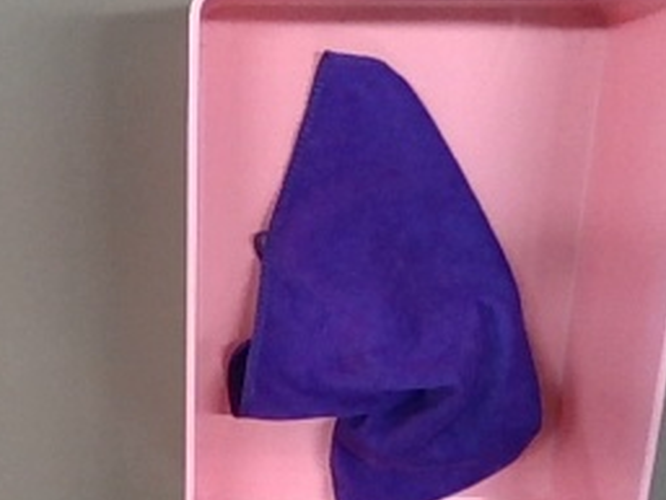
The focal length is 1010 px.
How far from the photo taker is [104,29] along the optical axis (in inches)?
21.13

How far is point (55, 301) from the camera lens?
1.860ft

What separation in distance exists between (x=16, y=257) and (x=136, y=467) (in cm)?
15.0

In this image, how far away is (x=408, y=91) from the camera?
0.561 metres

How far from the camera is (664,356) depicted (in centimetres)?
52.6

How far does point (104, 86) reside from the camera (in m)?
0.544

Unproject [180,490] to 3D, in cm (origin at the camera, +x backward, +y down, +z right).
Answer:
(-61.0, 15.0, -9.5)

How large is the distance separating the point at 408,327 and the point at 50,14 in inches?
10.08

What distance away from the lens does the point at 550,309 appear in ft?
2.032

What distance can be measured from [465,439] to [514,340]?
0.063 meters

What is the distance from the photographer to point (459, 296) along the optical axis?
55.8 centimetres

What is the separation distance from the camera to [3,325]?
1.851ft

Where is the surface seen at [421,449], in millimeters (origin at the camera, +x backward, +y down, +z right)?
(-583, 114, 48)

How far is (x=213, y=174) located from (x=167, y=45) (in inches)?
2.96

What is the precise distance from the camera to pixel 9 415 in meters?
0.578

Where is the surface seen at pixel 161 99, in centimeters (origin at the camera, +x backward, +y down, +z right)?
(-55.2, -8.3, -9.5)

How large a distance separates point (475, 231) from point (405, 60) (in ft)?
0.330

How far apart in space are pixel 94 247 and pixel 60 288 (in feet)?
0.104
